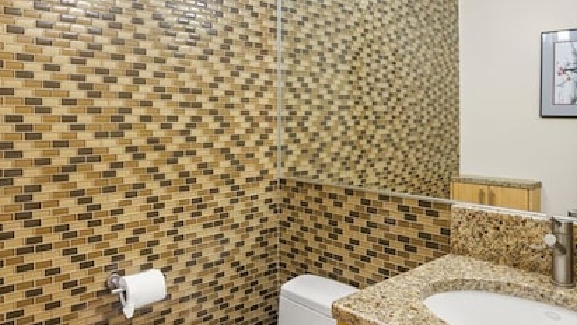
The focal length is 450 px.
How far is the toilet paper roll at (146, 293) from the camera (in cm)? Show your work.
Edge pixels: (119, 299), (167, 286)
Real size ≈ 15.4 cm
Size in pixels = √((167 − 119)² + (299 − 286)²) = 50 px
Depth = focal length × real size / size in pixels = 450 × 15.4 / 50 = 138.6 cm
